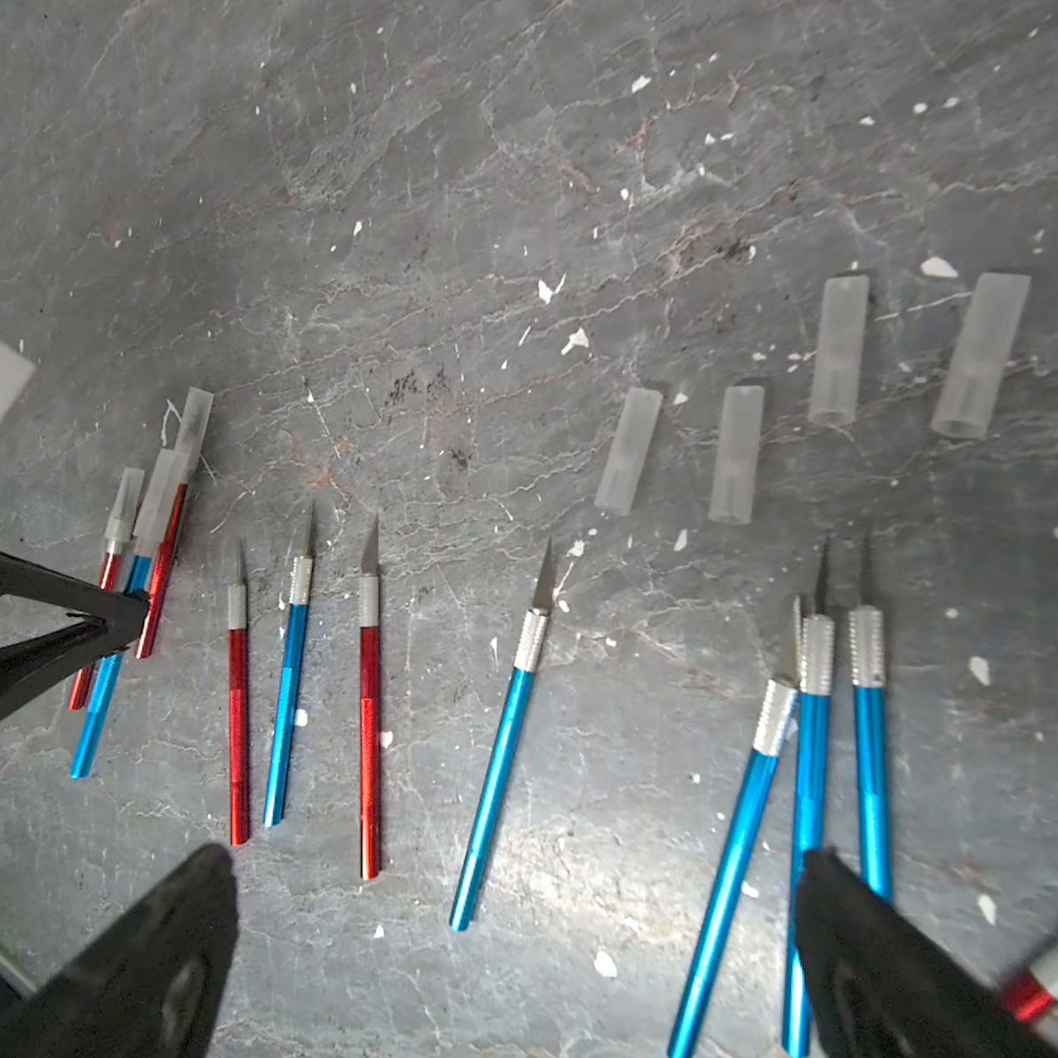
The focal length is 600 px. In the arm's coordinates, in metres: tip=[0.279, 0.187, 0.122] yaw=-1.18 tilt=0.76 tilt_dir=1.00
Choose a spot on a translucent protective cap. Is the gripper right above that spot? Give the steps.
Translucent protective cap: at (1001, 291)
Where the gripper would land: (690, 750)
Offset right in the image ≈ 0.088 m
Offset up in the image ≈ 0.121 m
Image right, in the arm's axes = (cos(yaw), sin(yaw)) = (cos(-1.18), sin(-1.18)) = (0.381, -0.925)
Image up, in the arm's axes = (-sin(yaw), cos(yaw)) = (0.925, 0.381)
Move = offset right · image right + offset up · image up = 0.088 · (0.381, -0.925) + 0.121 · (0.925, 0.381) = (0.145, -0.035) m
Goal = tip + move = (0.279, 0.187) + (0.145, -0.035) = (0.424, 0.152) m
Length of the move = √(0.145² + (-0.035)²) = 0.149 m
Lined up (within 0.02 m)? 0.149 ≥ 0.02, so no
